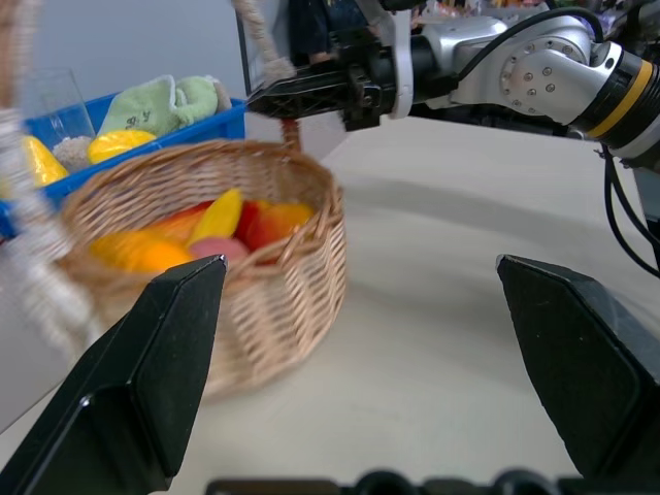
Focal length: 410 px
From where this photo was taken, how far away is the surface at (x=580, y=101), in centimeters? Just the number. 26.2
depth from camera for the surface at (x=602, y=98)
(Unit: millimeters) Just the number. 257
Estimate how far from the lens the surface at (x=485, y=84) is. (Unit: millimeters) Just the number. 280
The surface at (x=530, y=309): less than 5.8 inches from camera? yes
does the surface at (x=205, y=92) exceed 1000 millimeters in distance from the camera no
